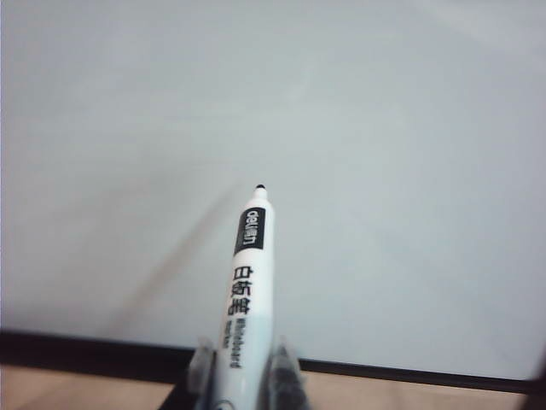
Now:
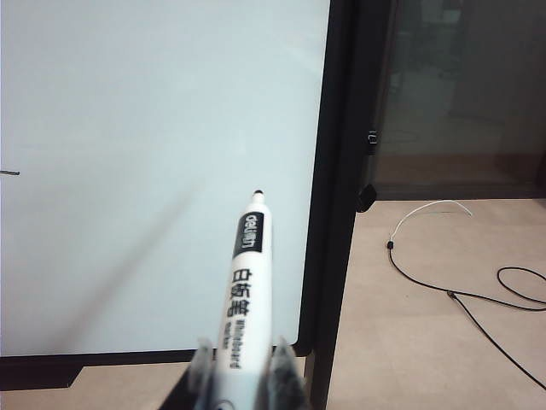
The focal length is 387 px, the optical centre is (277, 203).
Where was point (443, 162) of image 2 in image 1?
out of view
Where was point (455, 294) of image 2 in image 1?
out of view
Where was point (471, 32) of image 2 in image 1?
out of view
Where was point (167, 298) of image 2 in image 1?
[375, 311]
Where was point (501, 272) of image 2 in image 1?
out of view
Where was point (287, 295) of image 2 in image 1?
[530, 322]
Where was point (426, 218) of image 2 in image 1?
out of view
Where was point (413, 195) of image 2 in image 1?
out of view
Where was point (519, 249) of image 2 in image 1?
out of view
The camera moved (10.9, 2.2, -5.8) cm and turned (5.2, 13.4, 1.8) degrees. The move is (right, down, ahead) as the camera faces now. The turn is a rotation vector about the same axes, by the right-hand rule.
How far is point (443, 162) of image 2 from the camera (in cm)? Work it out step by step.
In image 1: out of view, so can't triangulate
Depth by eye ≈ 229.0 cm
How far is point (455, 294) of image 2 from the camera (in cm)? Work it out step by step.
In image 1: out of view, so can't triangulate
Depth by eye ≈ 157.9 cm
